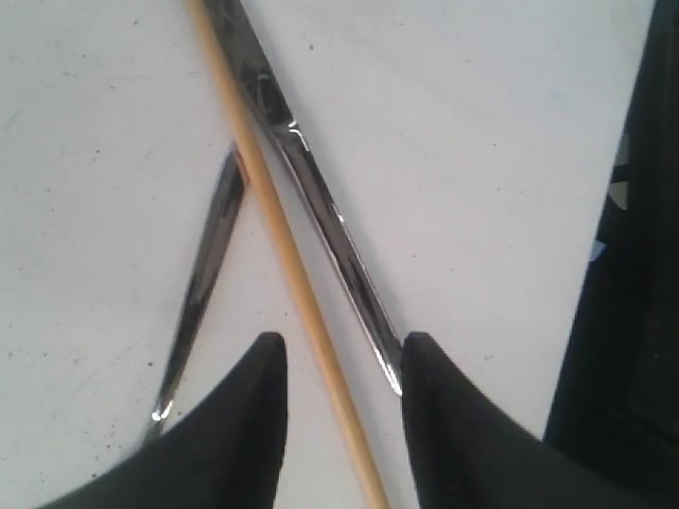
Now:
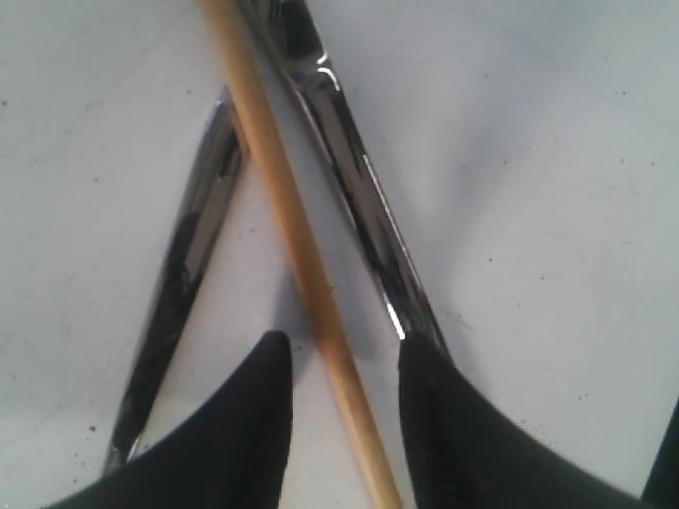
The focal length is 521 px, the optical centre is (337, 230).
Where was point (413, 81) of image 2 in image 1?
[355, 135]
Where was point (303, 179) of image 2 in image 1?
[285, 203]
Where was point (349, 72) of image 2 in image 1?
[312, 131]
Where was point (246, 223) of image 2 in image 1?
[247, 234]
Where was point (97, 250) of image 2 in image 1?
[147, 255]
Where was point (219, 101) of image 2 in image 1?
[228, 150]
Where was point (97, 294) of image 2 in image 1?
[147, 285]
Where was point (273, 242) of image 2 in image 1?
[266, 247]
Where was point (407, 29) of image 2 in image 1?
[349, 101]
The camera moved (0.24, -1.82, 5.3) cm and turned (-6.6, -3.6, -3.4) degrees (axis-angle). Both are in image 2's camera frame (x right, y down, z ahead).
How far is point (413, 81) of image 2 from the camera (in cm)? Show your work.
In image 1: (355, 135)
Lens distortion: small
With the camera's turn undone = (355, 135) rotated by (6.6, 3.6, 3.4) degrees = (397, 73)
Shift in x = 397 − 413 = -16 px
Pixels from centre = 397 − 337 = 60 px
Depth = (focal length × move right − pixels from centre × move ahead) / shift = (521 × 0.24 − 60 × 5.3) / (-16) = (125.04 − 318) / (-16) = -192.96 / (-16) = 12.1 cm
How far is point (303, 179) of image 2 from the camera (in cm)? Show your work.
In image 1: (285, 203)
Lens distortion: small
With the camera's turn undone = (285, 203) rotated by (6.6, 3.6, 3.4) degrees = (321, 140)
Shift in y = 140 − 179 = -39 px
Pixels from centre = 140 − 230 = -90 px
Depth = (focal length × move down − pixels from centre × move ahead) / shift = (521 × (-1.82) − (-90) × 5.3) / (-39) = (-948.22 − (-477)) / (-39) = -471.22 / (-39) = 12.1 cm
